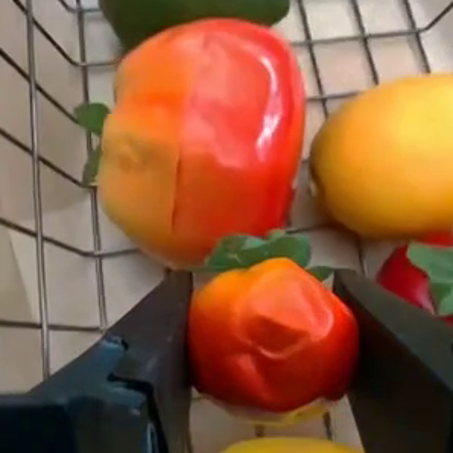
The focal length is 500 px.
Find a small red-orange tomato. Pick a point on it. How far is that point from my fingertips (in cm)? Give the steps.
Where the fingertips would meet: at (260, 300), depth ≈ 10.9 cm
Small red-orange tomato: at (272, 330), depth ≈ 8.1 cm
Forward = object depth - fingertip depth = 8.1 - 10.9 = -2.8 cm
Right of the fingertips ≈ -0.1 cm
Down from the fingertips ≈ 0.0 cm
Distance = sqrt(forward^2 + right^2 + down^2) = sqrt((-2.8)^2 + (-0.1)^2 + 0.0^2) = 2.8 cm
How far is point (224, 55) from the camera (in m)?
0.137
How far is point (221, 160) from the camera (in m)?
0.130
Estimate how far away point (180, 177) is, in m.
0.130
